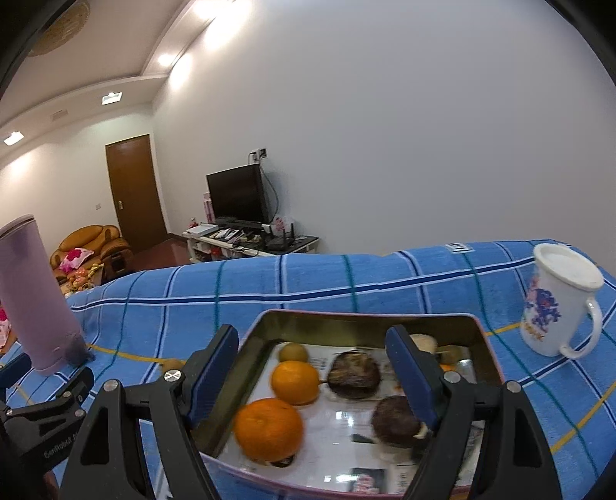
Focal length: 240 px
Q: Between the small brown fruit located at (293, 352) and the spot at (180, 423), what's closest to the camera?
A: spot at (180, 423)
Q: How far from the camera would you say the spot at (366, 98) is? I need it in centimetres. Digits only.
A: 101.2
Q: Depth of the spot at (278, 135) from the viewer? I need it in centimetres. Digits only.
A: 148.8
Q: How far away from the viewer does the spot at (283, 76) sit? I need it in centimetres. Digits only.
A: 124.2
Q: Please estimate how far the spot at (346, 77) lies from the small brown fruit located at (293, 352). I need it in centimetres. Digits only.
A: 141.5
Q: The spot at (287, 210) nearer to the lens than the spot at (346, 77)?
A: No
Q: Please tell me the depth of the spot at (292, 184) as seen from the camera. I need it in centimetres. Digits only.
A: 157.4
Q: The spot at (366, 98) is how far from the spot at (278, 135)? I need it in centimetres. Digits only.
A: 70.9
